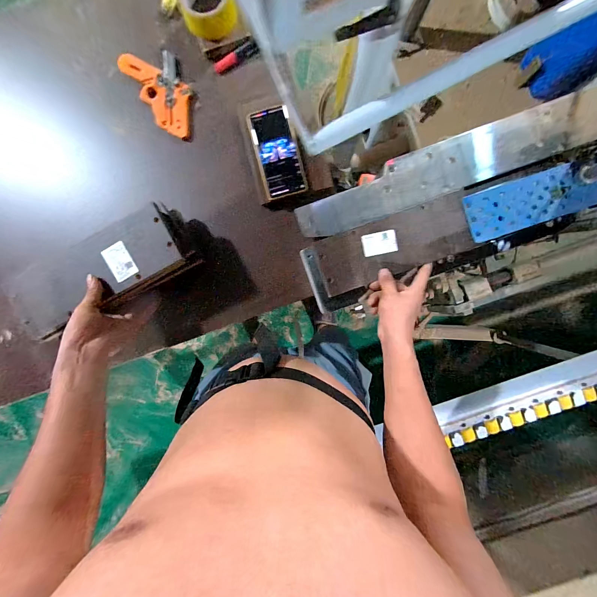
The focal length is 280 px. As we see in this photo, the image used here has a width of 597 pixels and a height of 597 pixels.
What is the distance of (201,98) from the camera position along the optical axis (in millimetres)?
567

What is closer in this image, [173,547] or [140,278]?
[173,547]

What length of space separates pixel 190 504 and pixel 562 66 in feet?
3.54

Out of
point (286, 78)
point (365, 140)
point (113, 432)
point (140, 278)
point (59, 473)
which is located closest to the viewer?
point (59, 473)

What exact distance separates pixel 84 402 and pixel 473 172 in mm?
748

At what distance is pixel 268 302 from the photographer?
627 millimetres

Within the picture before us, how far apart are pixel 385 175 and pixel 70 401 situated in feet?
2.03

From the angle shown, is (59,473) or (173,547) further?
(59,473)

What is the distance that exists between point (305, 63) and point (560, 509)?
2317mm

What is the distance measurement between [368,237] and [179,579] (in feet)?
1.64

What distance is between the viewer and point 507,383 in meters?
0.64

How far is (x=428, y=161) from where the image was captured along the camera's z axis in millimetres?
523

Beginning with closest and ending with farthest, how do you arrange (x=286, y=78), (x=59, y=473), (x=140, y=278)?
1. (x=59, y=473)
2. (x=140, y=278)
3. (x=286, y=78)

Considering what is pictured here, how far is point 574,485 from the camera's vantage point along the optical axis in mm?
1536

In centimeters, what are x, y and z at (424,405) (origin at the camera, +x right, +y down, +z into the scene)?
(19.2, 16.3, 42.9)

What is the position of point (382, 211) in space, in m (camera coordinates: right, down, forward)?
(0.160, -0.165, 0.535)

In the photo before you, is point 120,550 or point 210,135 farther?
point 210,135

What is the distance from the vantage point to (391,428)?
433 mm

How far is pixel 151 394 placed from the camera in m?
1.53

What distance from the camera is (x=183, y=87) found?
1.832 feet

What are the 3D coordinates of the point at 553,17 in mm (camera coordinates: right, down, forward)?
(258, -284, 285)

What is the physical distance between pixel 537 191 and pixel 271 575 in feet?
2.04

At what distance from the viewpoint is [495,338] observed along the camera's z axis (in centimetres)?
94.8
